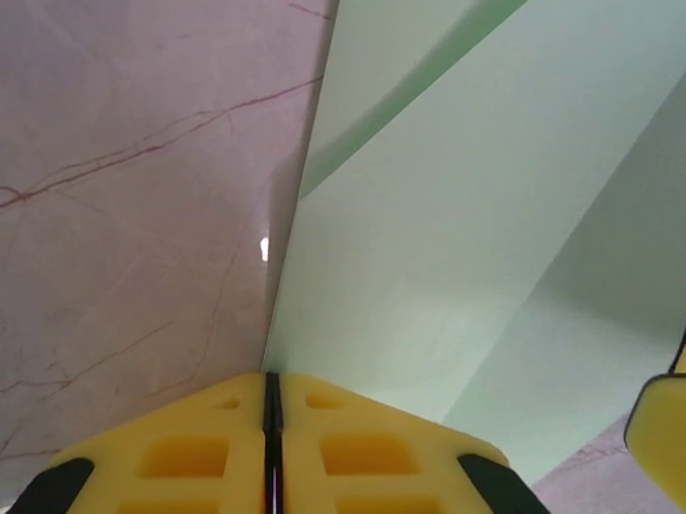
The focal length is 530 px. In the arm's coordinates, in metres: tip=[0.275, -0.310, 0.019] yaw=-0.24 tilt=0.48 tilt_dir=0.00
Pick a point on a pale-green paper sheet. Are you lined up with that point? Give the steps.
Pale-green paper sheet: pixel (470, 237)
Going straight down, the gripper lands at: (268, 394)
Error right in the picture ≈ 0.043 m
Error up in the picture ≈ 0.023 m
Picture right, in the arm's axes = (cos(yaw), sin(yaw)) = (cos(-0.24), sin(-0.24)) = (0.971, -0.238)
Picture up, in the arm's axes = (-sin(yaw), cos(yaw)) = (0.238, 0.971)
Move = error right · picture right + error up · picture up = 0.043 · (0.971, -0.238) + 0.023 · (0.238, 0.971) = (0.047, 0.012) m
New position = tip + move = (0.275, -0.310) + (0.047, 0.012) = (0.322, -0.298) m
Length of the move = √(0.047² + 0.012²) = 0.049 m
Lined up (within 0.02 m)? 0.049 ≥ 0.02, so no
